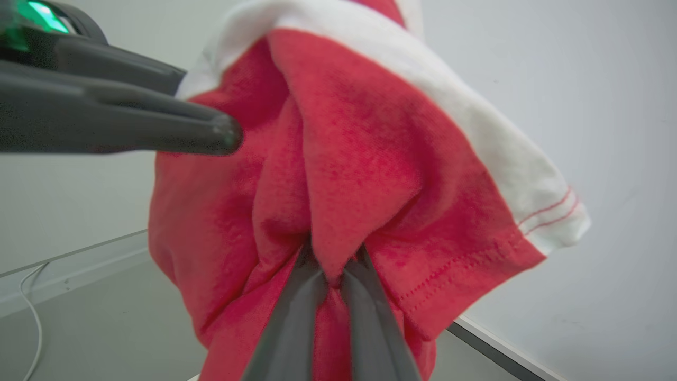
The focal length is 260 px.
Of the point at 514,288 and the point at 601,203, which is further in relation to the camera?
the point at 514,288

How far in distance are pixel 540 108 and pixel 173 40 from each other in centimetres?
74.1

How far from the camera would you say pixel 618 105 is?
1.279ft

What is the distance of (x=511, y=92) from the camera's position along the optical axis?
19.06 inches

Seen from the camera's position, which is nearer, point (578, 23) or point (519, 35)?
point (578, 23)

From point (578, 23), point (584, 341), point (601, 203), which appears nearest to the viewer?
point (578, 23)

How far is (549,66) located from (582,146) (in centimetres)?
15.2

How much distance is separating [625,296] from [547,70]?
0.44 metres

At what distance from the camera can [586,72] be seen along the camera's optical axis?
15.94 inches

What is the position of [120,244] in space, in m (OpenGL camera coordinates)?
(-0.499, -0.077, -0.581)

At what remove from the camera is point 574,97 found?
425 millimetres

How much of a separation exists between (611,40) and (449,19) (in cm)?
27.5

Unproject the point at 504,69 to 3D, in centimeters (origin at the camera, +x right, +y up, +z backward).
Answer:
(31.8, 27.0, -48.1)

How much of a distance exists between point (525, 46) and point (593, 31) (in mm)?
97

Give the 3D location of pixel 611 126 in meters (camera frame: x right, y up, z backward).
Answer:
(0.452, 0.140, -0.403)

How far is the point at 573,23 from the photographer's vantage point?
397mm

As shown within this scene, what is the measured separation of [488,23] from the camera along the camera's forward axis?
0.47m

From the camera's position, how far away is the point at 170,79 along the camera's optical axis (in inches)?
4.17

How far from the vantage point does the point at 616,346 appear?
472 mm

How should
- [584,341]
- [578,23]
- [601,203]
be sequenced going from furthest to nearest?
[584,341] > [601,203] > [578,23]

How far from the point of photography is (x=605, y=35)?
375 mm

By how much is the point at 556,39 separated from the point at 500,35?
92 millimetres

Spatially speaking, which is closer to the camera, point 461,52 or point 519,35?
point 519,35
